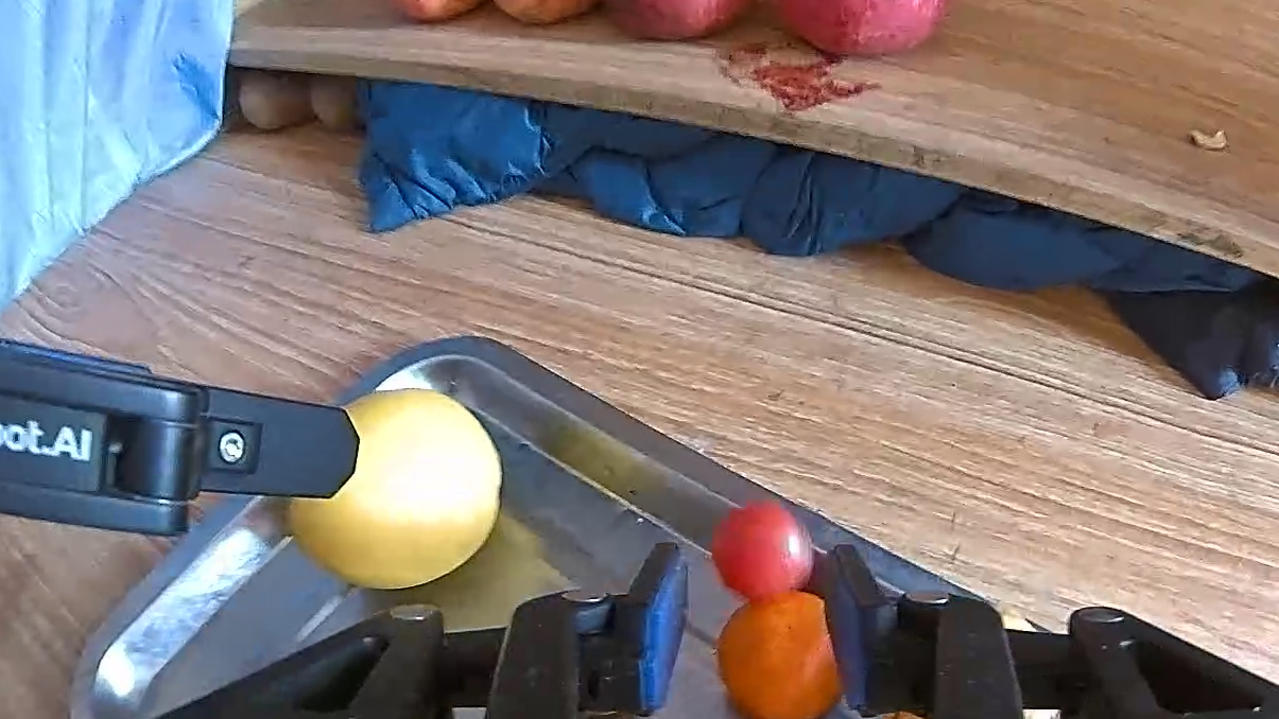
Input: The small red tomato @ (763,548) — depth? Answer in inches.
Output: ~7.2in
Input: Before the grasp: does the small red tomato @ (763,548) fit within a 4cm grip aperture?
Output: yes
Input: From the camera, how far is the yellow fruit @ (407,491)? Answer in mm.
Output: ~190mm
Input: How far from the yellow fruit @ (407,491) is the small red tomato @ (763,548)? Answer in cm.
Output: ~9.3cm
